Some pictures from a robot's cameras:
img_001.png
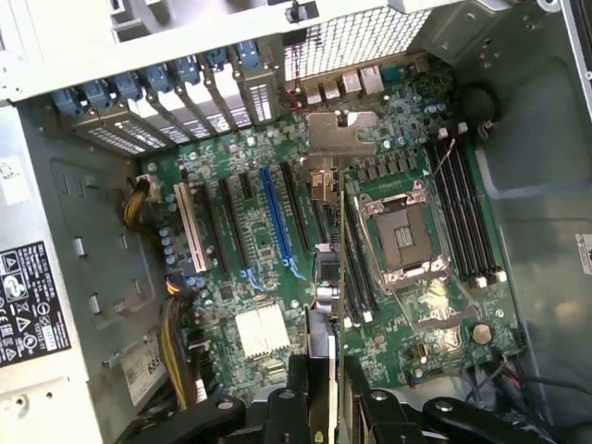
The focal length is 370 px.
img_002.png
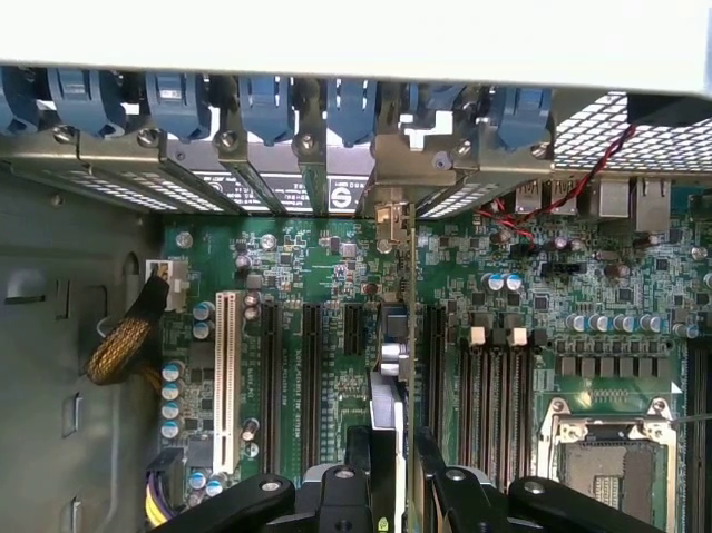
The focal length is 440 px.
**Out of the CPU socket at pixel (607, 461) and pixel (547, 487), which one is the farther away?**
CPU socket at pixel (607, 461)

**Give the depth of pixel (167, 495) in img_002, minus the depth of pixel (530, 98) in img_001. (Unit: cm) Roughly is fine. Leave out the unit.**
-8

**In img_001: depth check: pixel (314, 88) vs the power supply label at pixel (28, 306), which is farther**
pixel (314, 88)

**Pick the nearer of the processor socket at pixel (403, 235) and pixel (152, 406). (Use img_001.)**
pixel (152, 406)

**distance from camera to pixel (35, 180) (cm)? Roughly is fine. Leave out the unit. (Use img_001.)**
21

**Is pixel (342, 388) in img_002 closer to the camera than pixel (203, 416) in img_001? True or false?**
false

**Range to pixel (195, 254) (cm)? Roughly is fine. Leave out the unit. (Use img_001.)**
34

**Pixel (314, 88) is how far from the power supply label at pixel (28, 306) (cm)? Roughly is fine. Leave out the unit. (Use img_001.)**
28

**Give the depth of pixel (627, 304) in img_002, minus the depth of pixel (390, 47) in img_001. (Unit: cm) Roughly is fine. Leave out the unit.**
-7

